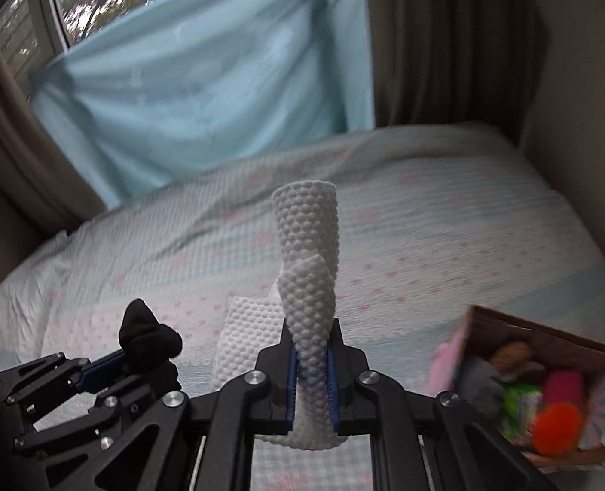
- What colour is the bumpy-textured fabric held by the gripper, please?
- White or off-white
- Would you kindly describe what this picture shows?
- A black robotic gripper holds a piece of textured fabric above a bed with a patterned sheet, with a box of assorted items to the right and curtains and a hanging cloth behind.
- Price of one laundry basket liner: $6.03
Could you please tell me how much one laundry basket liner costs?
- One laundry basket liner costs $6.03.
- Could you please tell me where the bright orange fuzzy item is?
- It is in the open box on the right side of the bed.
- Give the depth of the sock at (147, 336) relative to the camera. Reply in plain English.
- That's 112mm.
